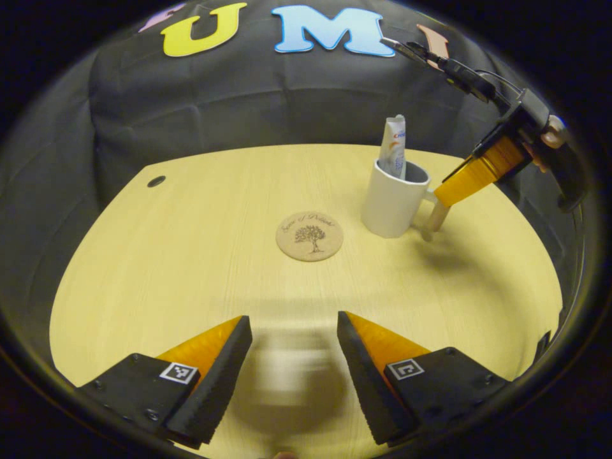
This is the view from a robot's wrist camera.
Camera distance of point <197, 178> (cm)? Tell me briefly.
The camera is 42.4 centimetres from point <197, 178>.
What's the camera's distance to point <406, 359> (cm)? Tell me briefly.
The camera is 7.6 centimetres from point <406, 359>.
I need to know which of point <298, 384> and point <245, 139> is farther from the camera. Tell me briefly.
My answer is point <245, 139>.
